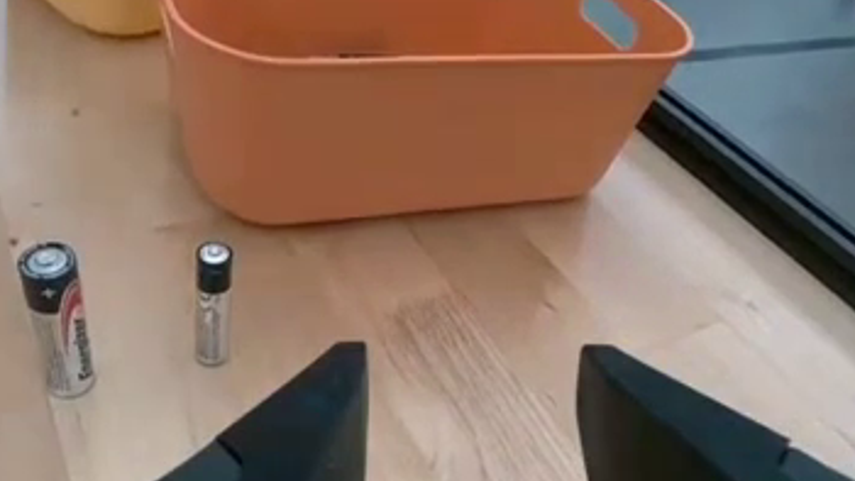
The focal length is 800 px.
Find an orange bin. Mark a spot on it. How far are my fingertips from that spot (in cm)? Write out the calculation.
Where the fingertips would meet: pixel (481, 367), depth ~ 10.9 cm
Orange bin: pixel (384, 94), depth ~ 26.2 cm
Forward = object depth - fingertip depth = 26.2 - 10.9 = 15.3 cm
Right of the fingertips ~ -1.7 cm
Down from the fingertips ~ -6.4 cm
Distance = sqrt(forward**2 + right**2 + down**2) = sqrt(15.3**2 + (-1.7)**2 + (-6.4)**2) = 16.7 cm
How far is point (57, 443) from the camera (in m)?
0.218
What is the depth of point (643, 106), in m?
0.311
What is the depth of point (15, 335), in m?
0.243
